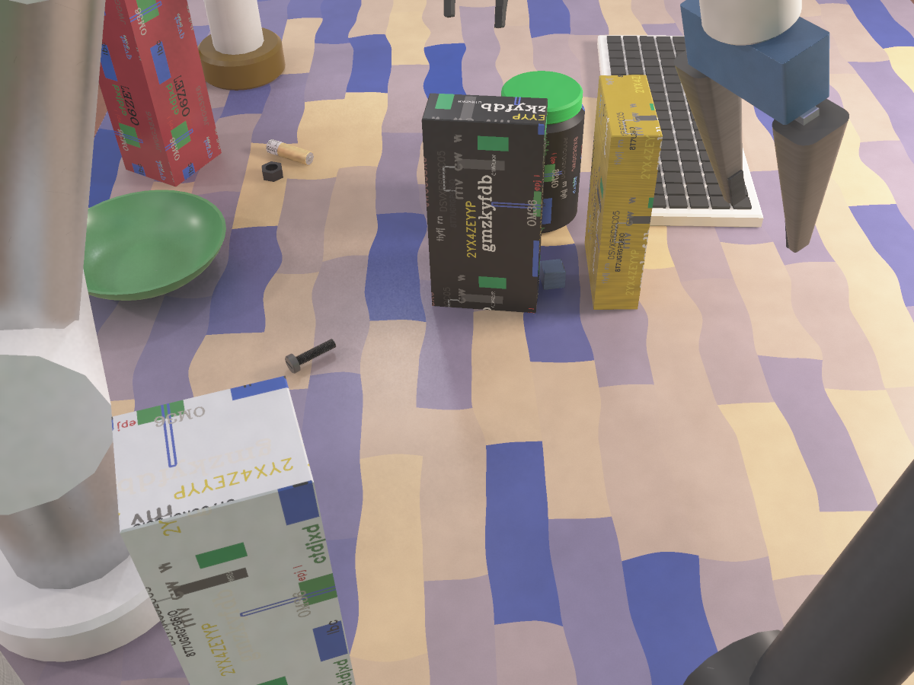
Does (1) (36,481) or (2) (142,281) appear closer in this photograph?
(1) (36,481)

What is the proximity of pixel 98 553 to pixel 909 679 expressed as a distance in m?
0.474

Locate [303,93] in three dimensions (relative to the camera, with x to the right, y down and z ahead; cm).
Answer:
(-17.1, -27.8, 105.1)

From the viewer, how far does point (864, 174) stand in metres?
0.909

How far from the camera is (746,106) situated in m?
1.008

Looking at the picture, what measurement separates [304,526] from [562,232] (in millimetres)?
511

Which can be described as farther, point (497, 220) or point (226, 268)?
point (226, 268)

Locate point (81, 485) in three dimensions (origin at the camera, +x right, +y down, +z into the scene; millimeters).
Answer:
(-205, 79, 515)

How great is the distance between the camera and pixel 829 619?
321 millimetres

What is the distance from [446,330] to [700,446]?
0.220 meters

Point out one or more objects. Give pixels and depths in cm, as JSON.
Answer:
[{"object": "nut", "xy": [272, 171], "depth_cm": 91.9}, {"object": "box", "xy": [484, 199], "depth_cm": 70.3}]

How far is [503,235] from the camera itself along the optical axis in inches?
28.49

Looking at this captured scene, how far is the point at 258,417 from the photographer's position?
411 millimetres

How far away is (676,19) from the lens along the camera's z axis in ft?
3.816

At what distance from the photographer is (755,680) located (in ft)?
1.173

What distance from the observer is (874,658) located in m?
0.312

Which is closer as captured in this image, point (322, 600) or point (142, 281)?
point (322, 600)

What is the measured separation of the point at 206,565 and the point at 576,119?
0.520 m
